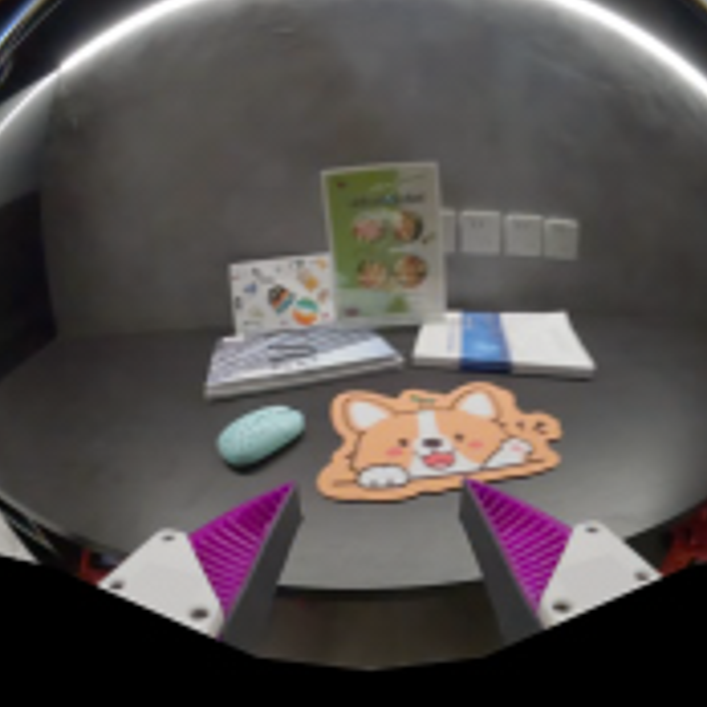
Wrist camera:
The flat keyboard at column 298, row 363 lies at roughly 21.8 inches from the camera.
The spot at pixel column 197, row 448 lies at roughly 15.0 inches from the camera.
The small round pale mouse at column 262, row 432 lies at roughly 14.3 inches from the camera.
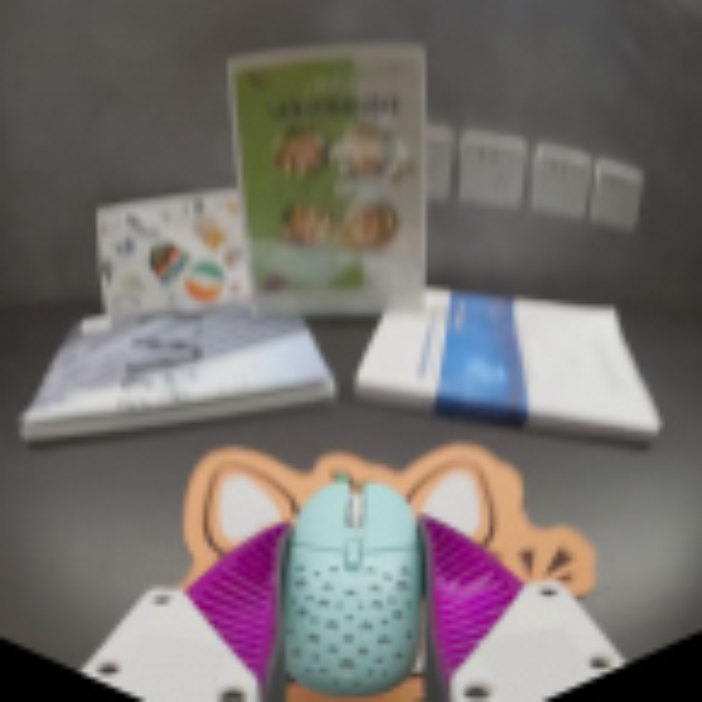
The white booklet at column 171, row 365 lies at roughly 15.7 inches from the camera.
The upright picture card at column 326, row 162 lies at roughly 17.0 inches from the camera.
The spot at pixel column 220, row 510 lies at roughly 10.4 inches from the camera.
